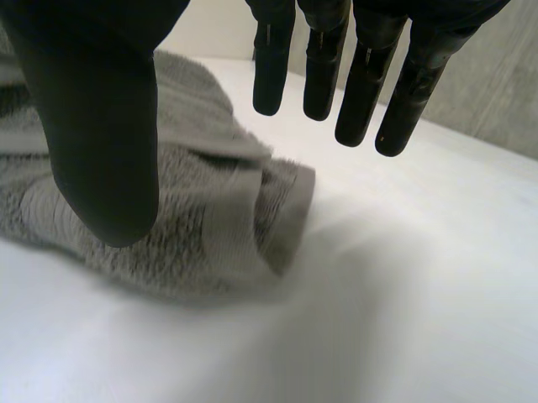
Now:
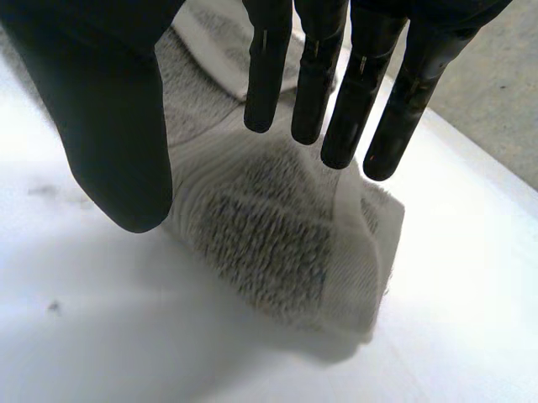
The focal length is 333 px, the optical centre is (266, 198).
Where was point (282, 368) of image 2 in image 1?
[206, 335]
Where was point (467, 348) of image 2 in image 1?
[395, 267]
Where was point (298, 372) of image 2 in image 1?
[222, 334]
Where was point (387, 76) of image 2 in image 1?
[290, 72]
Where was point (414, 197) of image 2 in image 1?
[327, 161]
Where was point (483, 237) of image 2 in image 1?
[400, 175]
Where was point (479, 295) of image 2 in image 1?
[401, 221]
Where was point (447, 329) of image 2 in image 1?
[373, 257]
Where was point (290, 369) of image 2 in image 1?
[214, 334]
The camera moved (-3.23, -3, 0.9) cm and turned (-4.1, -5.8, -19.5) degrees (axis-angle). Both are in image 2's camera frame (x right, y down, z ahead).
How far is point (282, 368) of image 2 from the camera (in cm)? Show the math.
Same point in image 1: (206, 335)
Lens distortion: small
Without the rotation = (206, 335) rotated by (4.1, 5.8, 19.5) degrees = (204, 285)
Parallax in y = 285 - 368 = -83 px
Pixels from centre = 285 - 198 = 87 px
Depth = (focal length × move down - pixels from centre × move ahead) / parallax = (333 × (-3) - 87 × 0.9) / (-83) = (-999 - 78.3) / (-83) = -1077.3 / (-83) = 13.0 cm
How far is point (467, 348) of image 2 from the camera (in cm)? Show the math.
Same point in image 1: (395, 267)
Lens distortion: small
Without the rotation = (395, 267) rotated by (4.1, 5.8, 19.5) degrees = (404, 291)
Parallax in x = 404 - 467 = -63 px
Pixels from centre = 404 - 266 = 138 px
Depth = (focal length × move right - pixels from centre × move ahead) / parallax = (333 × (-3.23) - 138 × 0.9) / (-63) = (-1075.59 - 124.2) / (-63) = -1199.79 / (-63) = 19.0 cm
